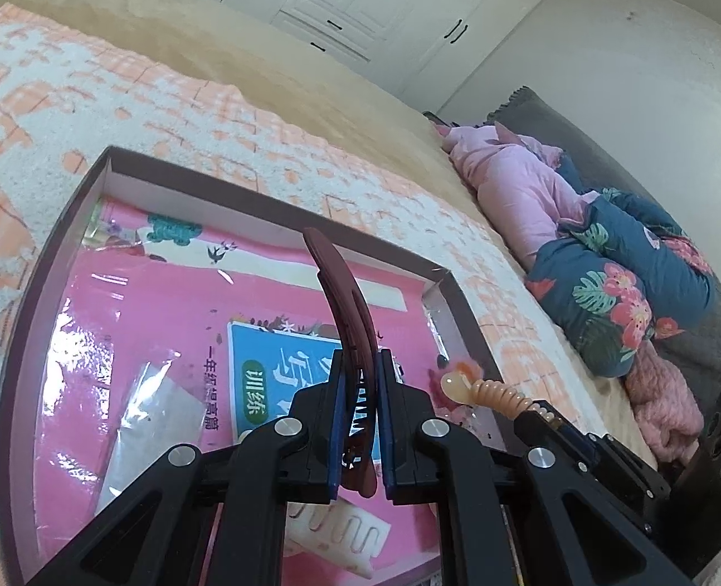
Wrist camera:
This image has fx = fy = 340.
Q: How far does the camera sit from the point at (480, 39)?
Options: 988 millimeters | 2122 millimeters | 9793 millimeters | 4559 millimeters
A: 2122 millimeters
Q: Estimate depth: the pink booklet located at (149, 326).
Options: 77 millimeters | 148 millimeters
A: 148 millimeters
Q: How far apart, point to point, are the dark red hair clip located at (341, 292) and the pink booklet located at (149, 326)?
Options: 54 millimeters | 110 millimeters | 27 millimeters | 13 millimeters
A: 110 millimeters
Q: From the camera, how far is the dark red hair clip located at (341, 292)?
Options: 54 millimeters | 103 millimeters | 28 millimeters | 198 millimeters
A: 103 millimeters
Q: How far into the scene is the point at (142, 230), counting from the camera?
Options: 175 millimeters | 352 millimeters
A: 175 millimeters
